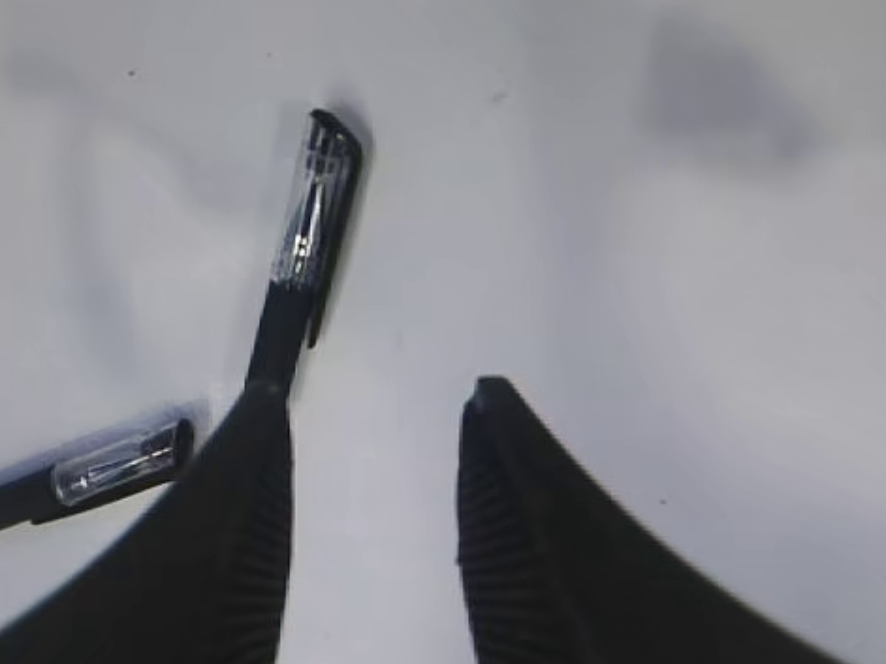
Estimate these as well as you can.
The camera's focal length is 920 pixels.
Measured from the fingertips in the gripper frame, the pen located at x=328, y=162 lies 0.01m left, 0.00m up and 0.08m forward.
